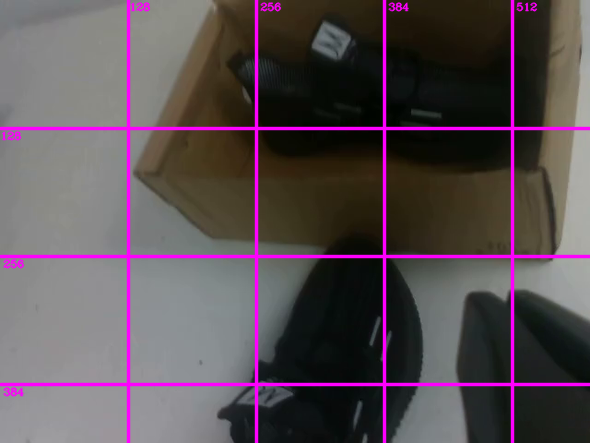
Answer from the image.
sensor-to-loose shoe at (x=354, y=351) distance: 0.381 m
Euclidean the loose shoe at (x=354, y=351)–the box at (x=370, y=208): 0.102 m
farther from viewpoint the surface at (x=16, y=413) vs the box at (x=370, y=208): The surface at (x=16, y=413)
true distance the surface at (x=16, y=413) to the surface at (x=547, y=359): 0.591 m
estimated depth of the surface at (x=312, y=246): 0.508 m
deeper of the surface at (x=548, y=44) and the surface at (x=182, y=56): The surface at (x=182, y=56)
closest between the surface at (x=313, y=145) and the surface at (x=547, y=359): The surface at (x=547, y=359)
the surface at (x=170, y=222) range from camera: 0.604 m
